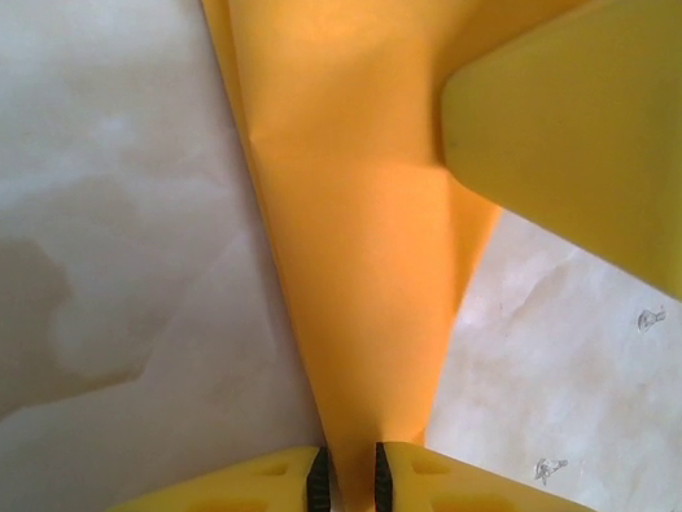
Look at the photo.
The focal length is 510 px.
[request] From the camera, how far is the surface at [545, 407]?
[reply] approx. 12.5 centimeters
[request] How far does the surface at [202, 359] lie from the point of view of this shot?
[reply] approx. 8.0 centimeters
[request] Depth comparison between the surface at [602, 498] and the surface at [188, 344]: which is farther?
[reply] the surface at [602, 498]
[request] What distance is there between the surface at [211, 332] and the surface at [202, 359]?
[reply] approx. 0.5 centimeters
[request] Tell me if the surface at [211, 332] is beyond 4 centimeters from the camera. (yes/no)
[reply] yes
